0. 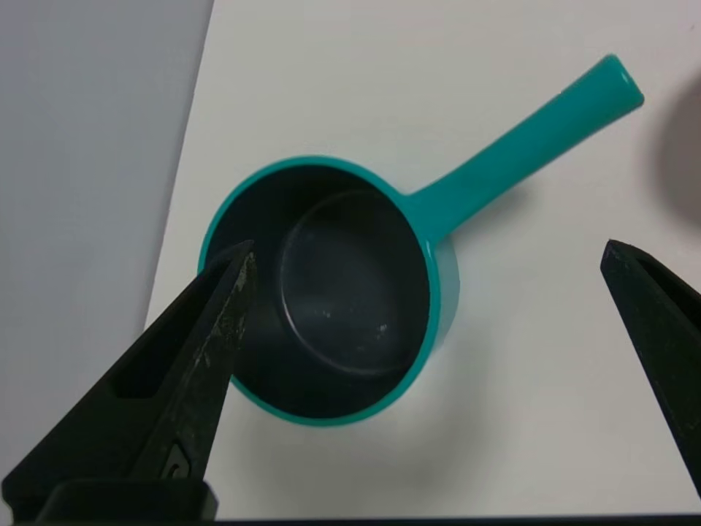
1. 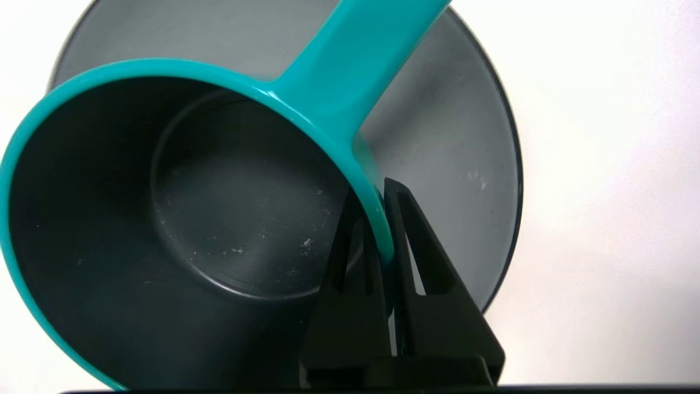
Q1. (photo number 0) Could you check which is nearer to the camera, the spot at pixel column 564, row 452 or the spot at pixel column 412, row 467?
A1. spot at pixel column 564, row 452

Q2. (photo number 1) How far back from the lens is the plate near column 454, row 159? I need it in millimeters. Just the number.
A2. 170

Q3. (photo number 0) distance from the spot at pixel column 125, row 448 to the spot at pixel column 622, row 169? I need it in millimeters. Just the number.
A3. 218

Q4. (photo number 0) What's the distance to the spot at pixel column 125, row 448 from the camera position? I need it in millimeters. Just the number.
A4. 68

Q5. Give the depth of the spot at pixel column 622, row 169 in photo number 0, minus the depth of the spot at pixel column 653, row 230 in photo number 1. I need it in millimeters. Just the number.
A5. 35

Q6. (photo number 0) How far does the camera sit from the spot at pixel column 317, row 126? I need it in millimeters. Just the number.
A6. 267

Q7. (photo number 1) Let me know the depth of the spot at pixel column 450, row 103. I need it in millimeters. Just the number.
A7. 166

